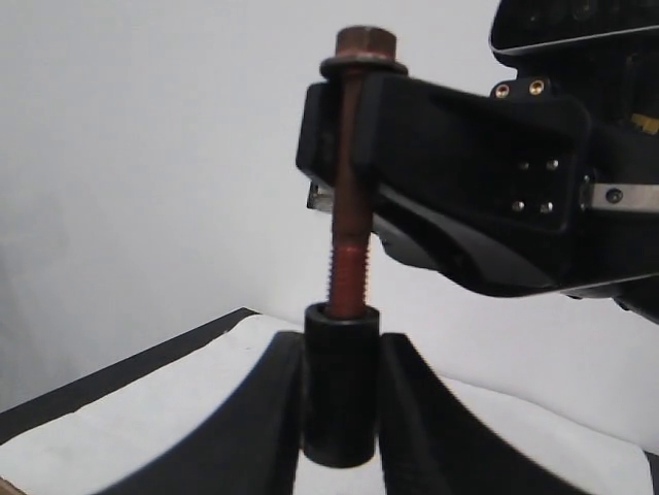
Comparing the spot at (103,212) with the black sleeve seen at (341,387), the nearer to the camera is the black sleeve seen at (341,387).
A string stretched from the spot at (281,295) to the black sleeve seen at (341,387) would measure 0.766 meters.
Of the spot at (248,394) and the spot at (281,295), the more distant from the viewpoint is the spot at (281,295).
